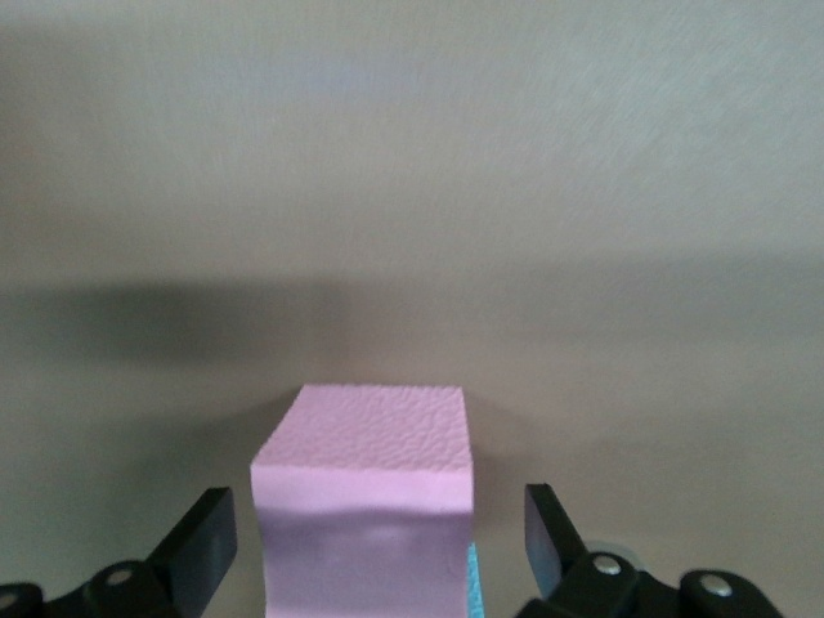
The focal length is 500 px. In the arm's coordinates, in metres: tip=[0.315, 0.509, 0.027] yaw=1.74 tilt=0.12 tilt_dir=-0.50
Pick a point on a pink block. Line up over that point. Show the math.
Pink block: at (368, 444)
Spot straight below the gripper: (382, 492)
Offset right in the picture ≈ -0.001 m
Offset up in the picture ≈ 0.024 m
Picture right, in the arm's axes = (cos(yaw), sin(yaw)) = (cos(1.74), sin(1.74)) = (-0.168, 0.986)
Picture up, in the arm's axes = (-sin(yaw), cos(yaw)) = (-0.986, -0.168)
Move = offset right · picture right + offset up · picture up = -0.001 · (-0.168, 0.986) + 0.024 · (-0.986, -0.168) = (-0.023, -0.005) m
Target = tip + move = (0.315, 0.509) + (-0.023, -0.005) = (0.292, 0.504) m
Distance to move = √((-0.023)² + (-0.005)²) = 0.024 m
Lined up before the move (within 0.02 m)? 0.024 ≥ 0.02, so no
